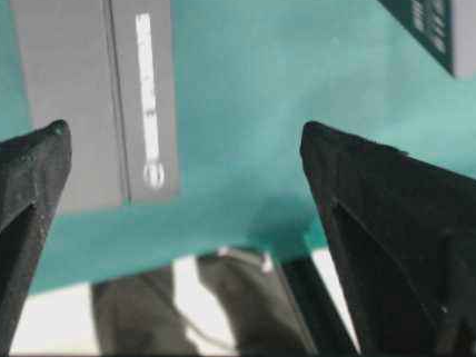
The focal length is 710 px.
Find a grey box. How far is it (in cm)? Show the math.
Position in the image: (95, 17)
Edge pixels: (16, 32), (172, 24)
Span in pixels = √((172 − 16)² + (32 − 24)²) = 156 px
Actual span ≈ 5.2 cm
Depth = focal length × actual span / span in pixels = 710 × 5.2 / 156 = 23.7 cm
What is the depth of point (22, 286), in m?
0.137
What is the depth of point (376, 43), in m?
0.378
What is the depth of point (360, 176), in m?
0.125
